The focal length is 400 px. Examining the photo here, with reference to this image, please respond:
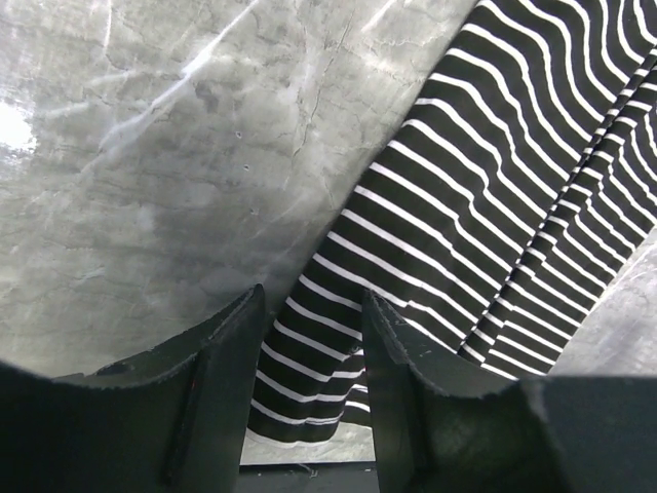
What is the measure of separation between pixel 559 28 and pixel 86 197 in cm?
17.5

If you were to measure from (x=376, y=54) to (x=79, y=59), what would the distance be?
87mm

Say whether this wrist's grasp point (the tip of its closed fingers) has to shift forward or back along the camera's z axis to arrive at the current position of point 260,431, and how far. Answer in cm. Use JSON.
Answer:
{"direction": "forward", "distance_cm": 1.9}

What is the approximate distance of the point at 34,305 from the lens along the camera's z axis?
119 millimetres

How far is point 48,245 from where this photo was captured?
0.114 meters

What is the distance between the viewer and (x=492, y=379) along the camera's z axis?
7.1 cm

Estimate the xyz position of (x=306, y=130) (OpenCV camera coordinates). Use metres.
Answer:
(-0.007, -0.039, 0.133)

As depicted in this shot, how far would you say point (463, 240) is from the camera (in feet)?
0.582

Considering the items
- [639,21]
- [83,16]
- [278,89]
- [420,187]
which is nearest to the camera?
[83,16]

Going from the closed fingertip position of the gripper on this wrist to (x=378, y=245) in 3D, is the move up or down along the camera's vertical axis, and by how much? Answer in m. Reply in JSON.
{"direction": "up", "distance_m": 0.019}

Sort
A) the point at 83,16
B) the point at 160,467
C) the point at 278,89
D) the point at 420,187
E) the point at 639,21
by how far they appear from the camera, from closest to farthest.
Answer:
the point at 160,467
the point at 83,16
the point at 278,89
the point at 420,187
the point at 639,21

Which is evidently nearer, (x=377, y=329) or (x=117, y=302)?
(x=377, y=329)

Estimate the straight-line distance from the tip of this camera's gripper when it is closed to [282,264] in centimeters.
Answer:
1.6

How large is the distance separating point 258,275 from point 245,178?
37mm

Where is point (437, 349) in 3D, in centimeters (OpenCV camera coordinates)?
(2.5, 2.3, 9.0)

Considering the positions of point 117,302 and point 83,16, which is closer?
point 83,16

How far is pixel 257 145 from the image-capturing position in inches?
5.05

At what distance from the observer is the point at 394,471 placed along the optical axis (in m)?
0.076

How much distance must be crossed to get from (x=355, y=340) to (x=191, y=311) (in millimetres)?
65

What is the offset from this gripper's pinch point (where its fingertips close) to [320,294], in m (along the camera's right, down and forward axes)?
(0.004, 0.000, 0.006)

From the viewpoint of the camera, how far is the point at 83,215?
0.375 ft

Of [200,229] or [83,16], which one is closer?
[83,16]

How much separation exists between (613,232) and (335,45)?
20.0cm

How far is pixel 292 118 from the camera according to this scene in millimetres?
129

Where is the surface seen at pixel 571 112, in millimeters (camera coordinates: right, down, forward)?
(107, -60, 173)

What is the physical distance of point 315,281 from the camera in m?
0.154

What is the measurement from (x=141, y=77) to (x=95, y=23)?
1.5cm
